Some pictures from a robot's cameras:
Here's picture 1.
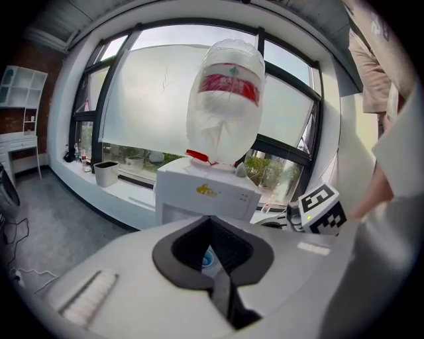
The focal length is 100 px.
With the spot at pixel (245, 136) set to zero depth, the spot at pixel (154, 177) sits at 72.7 centimetres.
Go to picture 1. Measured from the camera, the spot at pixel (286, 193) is 109.3 centimetres away.
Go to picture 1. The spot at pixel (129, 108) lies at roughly 79.2 centimetres from the camera.
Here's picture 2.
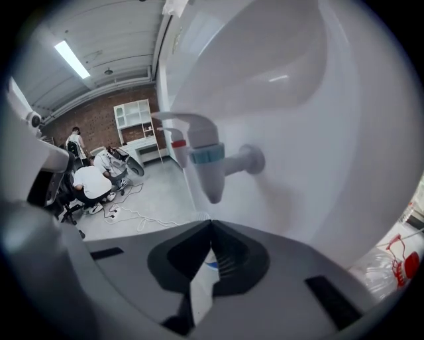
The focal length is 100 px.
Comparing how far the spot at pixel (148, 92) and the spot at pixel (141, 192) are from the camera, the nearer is the spot at pixel (141, 192).
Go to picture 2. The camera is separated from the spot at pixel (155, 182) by 162.7 centimetres.
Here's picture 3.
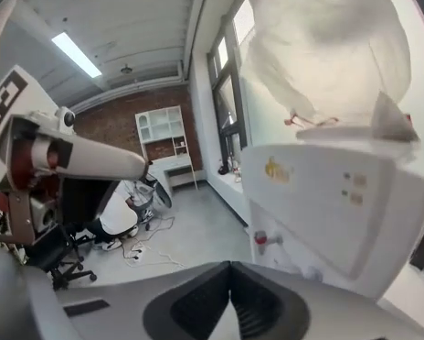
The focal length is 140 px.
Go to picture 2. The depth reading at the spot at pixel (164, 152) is 296.7 centimetres.
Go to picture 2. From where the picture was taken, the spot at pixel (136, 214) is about 93.4 centimetres away.
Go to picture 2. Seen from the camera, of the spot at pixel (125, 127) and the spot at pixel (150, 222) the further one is the spot at pixel (125, 127).
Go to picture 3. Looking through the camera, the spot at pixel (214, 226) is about 152.4 centimetres away.
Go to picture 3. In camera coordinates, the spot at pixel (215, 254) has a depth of 109.5 centimetres.
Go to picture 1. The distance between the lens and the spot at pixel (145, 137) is 88.0 centimetres.
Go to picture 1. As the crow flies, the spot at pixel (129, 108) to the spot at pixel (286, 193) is 209.4 centimetres.
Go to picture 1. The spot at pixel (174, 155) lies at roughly 96.0 centimetres from the camera.
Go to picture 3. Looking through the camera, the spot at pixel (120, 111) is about 299.1 centimetres away.
